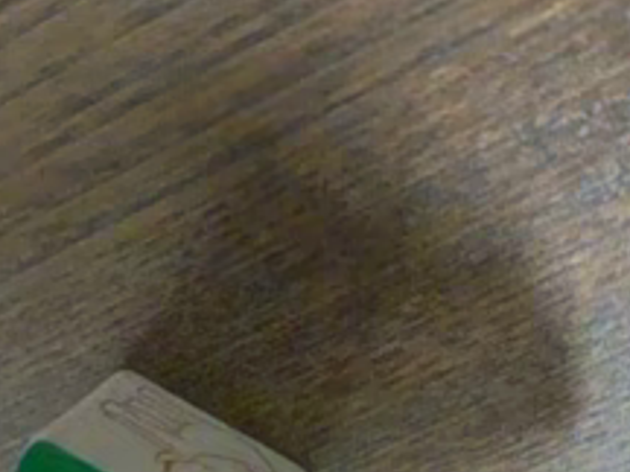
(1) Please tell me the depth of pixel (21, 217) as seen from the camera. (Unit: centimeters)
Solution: 13.2 centimeters or so.
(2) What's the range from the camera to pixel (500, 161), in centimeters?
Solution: It's about 12.4 centimeters away.
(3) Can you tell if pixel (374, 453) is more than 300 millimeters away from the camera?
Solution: no
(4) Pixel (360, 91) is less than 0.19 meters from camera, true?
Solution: yes
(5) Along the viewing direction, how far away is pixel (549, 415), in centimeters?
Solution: Depth: 12.6 centimeters.
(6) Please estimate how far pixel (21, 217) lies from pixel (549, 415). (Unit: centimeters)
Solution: It's about 7.7 centimeters.
